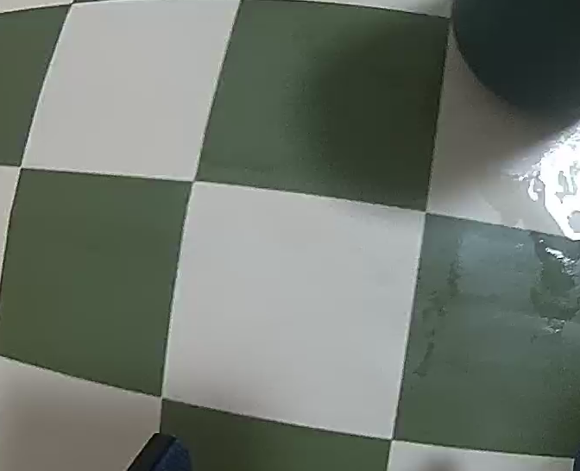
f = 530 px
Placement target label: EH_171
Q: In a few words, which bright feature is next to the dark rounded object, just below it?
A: A bright glare of reflected light
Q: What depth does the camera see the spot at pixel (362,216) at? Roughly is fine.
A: The spot at pixel (362,216) sits about 17 centimetres away.
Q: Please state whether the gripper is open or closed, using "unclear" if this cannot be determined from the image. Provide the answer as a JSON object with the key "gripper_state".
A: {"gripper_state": "unclear"}
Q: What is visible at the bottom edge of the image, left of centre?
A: It is a dark blue and black object with an angled edge, only partly in view.
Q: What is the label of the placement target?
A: The label of the placement target is EH_171.
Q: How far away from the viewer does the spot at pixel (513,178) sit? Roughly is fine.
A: 16 centimetres, roughly.
